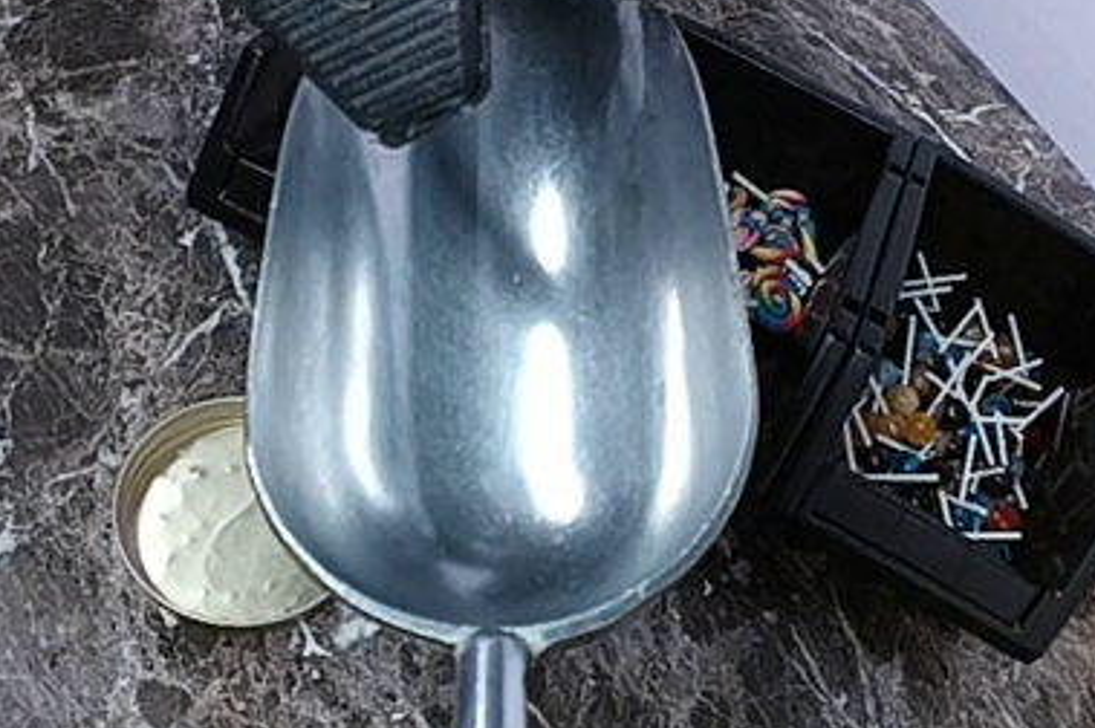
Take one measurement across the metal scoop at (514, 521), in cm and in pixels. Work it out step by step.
Real span ~ 5.5 cm
Edge pixels: (303, 561), (741, 480)
Span in the image = sqrt((741 - 303)**2 + (561 - 480)**2) = 445 px
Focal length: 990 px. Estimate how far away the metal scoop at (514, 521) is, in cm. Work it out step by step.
Depth = focal length * real span / span in the image = 990 * 5.5 / 445 = 12.2 cm
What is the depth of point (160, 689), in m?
0.284
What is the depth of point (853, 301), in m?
0.319
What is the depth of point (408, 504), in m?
0.122
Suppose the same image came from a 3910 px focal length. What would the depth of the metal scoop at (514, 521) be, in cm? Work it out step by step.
Depth = focal length * real span / span in the image = 3910 * 5.5 / 445 = 48.3 cm
